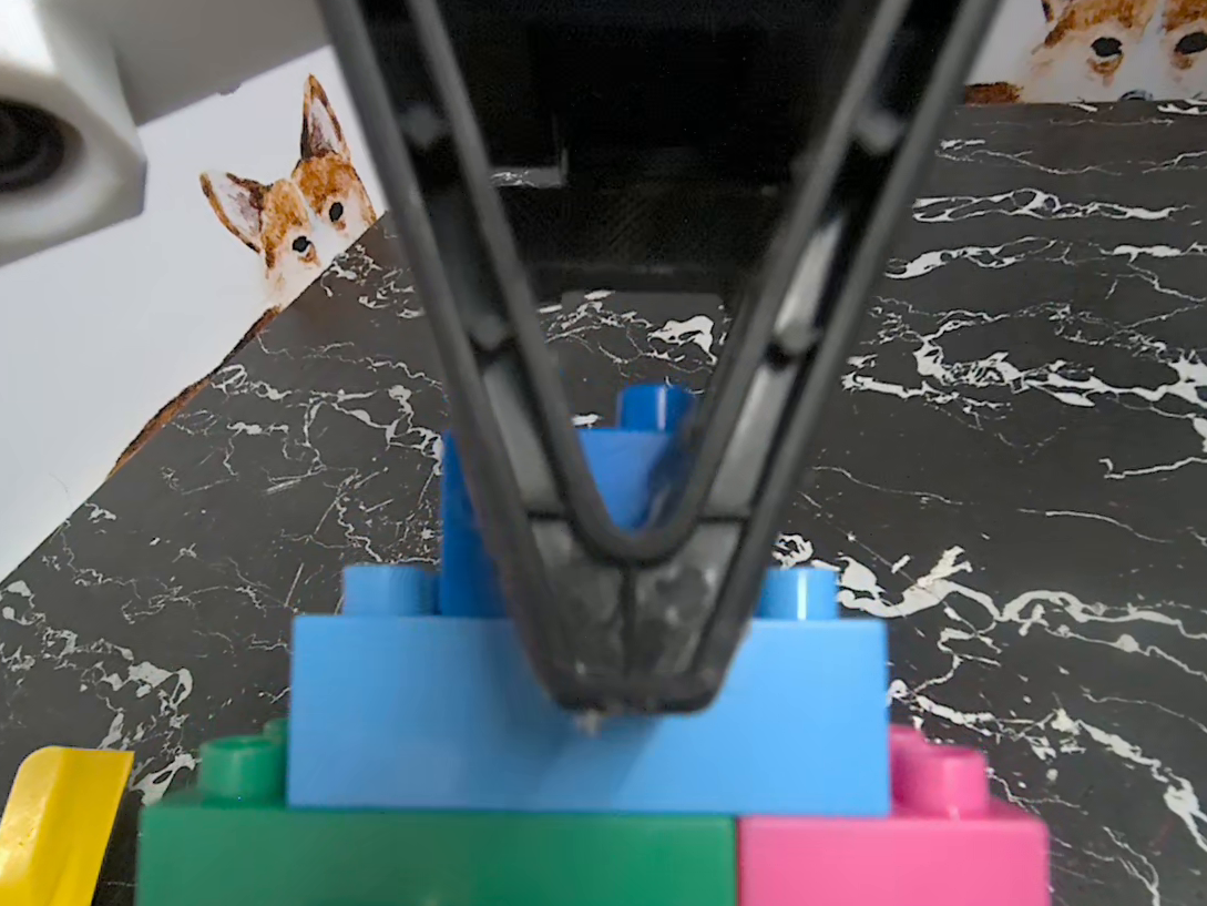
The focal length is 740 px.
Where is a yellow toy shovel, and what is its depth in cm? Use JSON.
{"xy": [30, 896], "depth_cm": 32.6}
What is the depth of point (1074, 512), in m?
0.32
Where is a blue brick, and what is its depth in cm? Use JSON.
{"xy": [429, 725], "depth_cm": 7.6}
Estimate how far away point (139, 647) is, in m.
0.42
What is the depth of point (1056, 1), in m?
0.51
